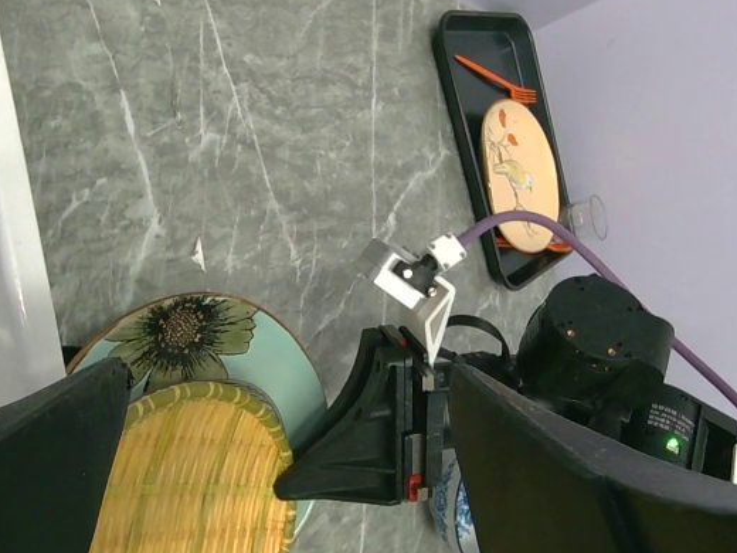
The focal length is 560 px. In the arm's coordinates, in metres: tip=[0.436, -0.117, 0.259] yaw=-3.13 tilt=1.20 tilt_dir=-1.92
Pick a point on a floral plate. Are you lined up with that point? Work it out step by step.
Floral plate: pixel (193, 336)
Spot straight below the gripper: (27, 389)
Error right in the image: about 0.078 m
Error up in the image: about 0.034 m
Image right, in the arm's axes = (cos(yaw), sin(yaw)) = (cos(-3.13), sin(-3.13)) = (-1.000, -0.012)
Image up, in the arm's axes = (-sin(yaw), cos(yaw)) = (0.012, -1.000)
Move = error right * image right + error up * image up = 0.078 * (-1.000, -0.012) + 0.034 * (0.012, -1.000) = (-0.078, -0.035) m
Target = tip + move = (0.436, -0.117) + (-0.078, -0.035) = (0.358, -0.152) m
Distance to move = sqrt((-0.078)^2 + (-0.035)^2) = 0.085 m
Lined up (within 0.02 m)? 0.085 >= 0.02, so no
